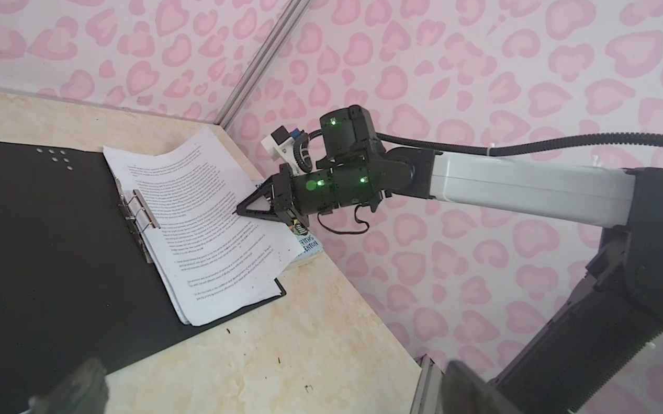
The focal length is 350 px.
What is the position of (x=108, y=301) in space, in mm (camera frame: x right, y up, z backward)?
(-240, -95, -349)

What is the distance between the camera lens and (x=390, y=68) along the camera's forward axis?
79.7 cm

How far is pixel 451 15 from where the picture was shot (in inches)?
29.41

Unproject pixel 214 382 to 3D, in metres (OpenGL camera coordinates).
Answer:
(-0.134, -0.183, -0.390)

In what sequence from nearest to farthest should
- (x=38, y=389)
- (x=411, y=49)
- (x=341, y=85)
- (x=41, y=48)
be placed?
1. (x=38, y=389)
2. (x=41, y=48)
3. (x=411, y=49)
4. (x=341, y=85)

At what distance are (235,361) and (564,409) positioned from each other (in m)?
0.35

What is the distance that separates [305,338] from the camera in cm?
56.0

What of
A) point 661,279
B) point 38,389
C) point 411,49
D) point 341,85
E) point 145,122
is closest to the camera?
point 38,389

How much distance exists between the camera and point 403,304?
84.1 cm

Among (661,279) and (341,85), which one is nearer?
(661,279)

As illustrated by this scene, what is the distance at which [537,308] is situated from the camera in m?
0.76

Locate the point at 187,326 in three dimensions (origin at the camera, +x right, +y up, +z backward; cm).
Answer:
(-17.5, -13.3, -40.8)

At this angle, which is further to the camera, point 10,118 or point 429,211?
point 429,211

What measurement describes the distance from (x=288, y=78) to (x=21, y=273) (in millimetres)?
712

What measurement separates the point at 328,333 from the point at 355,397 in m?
0.10

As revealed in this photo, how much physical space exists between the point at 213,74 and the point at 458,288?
702 millimetres

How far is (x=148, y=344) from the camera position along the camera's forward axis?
356 millimetres

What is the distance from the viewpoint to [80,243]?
0.37 meters

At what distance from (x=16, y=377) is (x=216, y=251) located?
0.982 feet

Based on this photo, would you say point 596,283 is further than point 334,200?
No

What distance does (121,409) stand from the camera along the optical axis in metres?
0.30

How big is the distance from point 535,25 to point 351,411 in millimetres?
703

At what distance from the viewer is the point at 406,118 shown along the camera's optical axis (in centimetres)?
79.9
